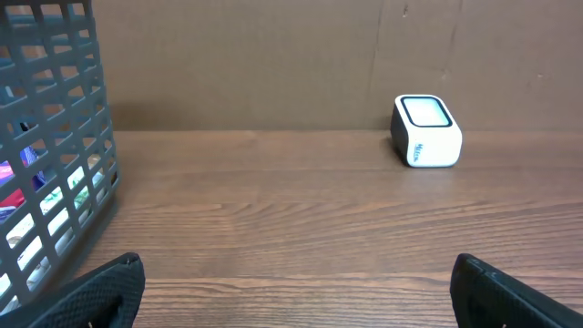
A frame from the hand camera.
Which one is closer up, point 151,199 or the plain brown board wall seen at 228,64? Reply in plain English.
=> Between the plain brown board wall seen at 228,64 and point 151,199, the nearer to the camera turns out to be point 151,199.
Pick the farther one: point 163,99 or point 123,218. Reply in plain English.
=> In this photo, of point 163,99 and point 123,218, the more distant one is point 163,99.
Quick one: depth of point 71,310, in centimetres? Reply in plain English.
=> The distance between the lens and point 71,310 is 6.3 centimetres.
